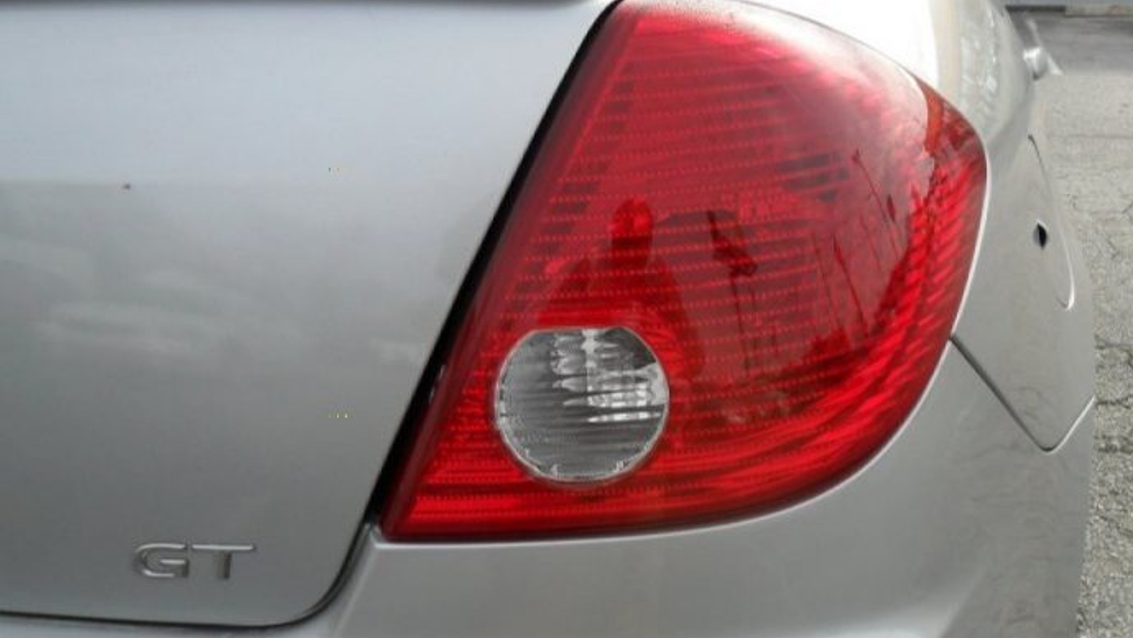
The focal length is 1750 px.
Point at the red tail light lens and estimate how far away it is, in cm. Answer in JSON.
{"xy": [704, 280], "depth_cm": 99.6}
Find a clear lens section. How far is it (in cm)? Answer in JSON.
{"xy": [581, 403], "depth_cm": 100.1}
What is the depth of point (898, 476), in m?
1.034
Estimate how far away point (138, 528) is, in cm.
103.5
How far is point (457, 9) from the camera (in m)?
1.004
